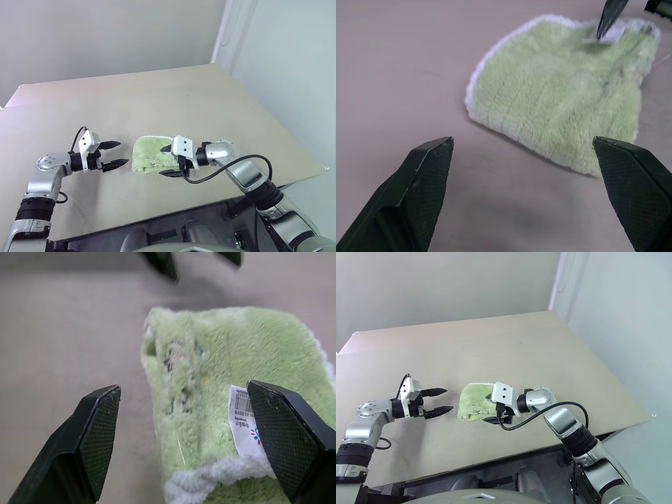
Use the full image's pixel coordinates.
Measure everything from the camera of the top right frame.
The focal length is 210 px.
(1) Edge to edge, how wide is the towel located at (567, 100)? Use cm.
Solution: 12.4 centimeters
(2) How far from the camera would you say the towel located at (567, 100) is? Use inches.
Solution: 5.7 inches
